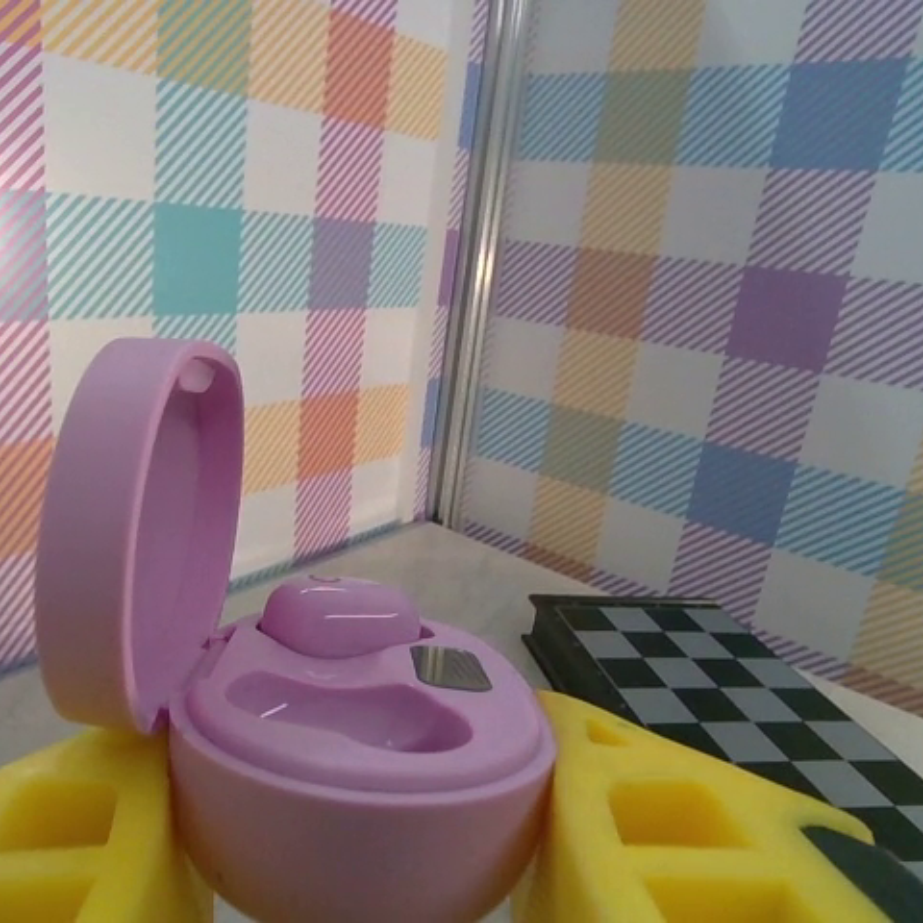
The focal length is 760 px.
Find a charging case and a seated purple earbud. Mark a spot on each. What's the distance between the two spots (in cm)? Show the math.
Charging case: at (360, 750), depth: about 6.3 cm
Seated purple earbud: at (325, 616), depth: about 8.6 cm
Gap across the image: about 0.8 cm
Depth gap = 8.6 - 6.3 = 2.3 cm
Distance = sqrt(gap across the image^2 + depth gap^2) = sqrt(0.8^2 + 2.3^2) = 2.4 cm
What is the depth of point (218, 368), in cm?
8.7
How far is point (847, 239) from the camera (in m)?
0.66
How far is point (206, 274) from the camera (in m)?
0.64
